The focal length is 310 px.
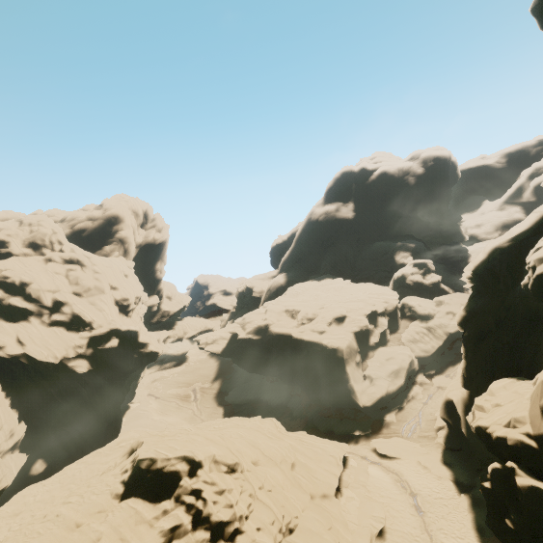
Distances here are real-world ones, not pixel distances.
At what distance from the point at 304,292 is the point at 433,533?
140ft

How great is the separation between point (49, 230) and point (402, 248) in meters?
71.8

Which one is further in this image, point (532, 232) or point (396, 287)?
point (396, 287)

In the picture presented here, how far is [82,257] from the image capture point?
57953 mm

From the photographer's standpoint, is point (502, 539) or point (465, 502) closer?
point (502, 539)

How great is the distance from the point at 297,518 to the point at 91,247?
70998 millimetres

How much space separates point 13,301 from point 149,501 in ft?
148

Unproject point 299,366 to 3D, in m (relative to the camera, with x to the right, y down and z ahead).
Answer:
(4.35, 14.27, 45.84)

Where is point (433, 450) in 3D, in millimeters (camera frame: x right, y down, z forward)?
(16738, 18470, 30495)

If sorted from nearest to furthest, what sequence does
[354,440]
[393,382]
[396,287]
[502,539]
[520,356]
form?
[502,539] → [520,356] → [354,440] → [393,382] → [396,287]

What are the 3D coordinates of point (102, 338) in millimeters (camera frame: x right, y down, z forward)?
(-25583, 10232, 47924)

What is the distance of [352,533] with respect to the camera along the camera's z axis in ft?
69.6

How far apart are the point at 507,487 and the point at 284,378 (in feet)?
128

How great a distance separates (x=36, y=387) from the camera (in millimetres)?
42373

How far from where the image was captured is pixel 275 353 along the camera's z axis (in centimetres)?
5018

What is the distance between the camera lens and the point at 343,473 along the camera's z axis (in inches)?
1053

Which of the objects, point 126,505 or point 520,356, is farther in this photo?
point 520,356

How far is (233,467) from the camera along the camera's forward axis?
61.1 feet

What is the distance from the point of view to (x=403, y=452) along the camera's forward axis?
102 feet

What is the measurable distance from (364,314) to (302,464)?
27488 mm

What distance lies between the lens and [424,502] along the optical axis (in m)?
24.4

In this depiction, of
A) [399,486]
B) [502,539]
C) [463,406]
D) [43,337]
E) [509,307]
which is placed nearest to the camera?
[502,539]

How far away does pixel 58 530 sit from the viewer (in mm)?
14115
